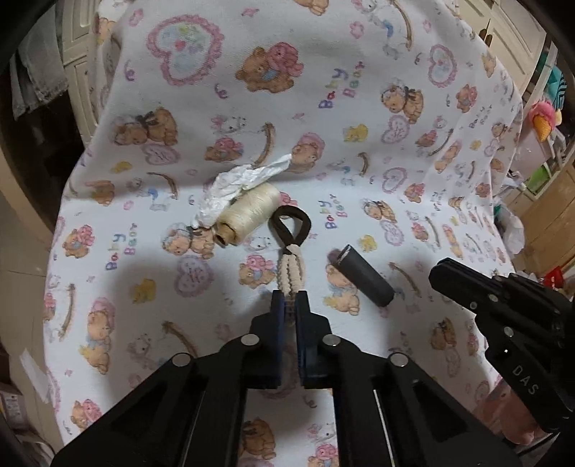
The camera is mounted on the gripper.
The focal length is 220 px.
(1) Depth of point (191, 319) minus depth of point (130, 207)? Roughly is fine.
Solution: Approximately -0.03 m
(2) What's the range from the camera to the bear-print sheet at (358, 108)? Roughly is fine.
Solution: Approximately 0.12 m
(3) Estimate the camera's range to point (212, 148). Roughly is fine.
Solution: Approximately 0.12 m
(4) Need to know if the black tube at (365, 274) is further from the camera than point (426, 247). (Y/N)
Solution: N
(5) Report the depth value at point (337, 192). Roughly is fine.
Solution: Approximately 0.20 m
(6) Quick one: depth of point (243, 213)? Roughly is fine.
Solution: Approximately 0.14 m
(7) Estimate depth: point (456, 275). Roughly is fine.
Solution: Approximately 0.11 m
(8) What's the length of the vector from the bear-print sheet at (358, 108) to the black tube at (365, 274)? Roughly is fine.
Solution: Approximately 0.11 m
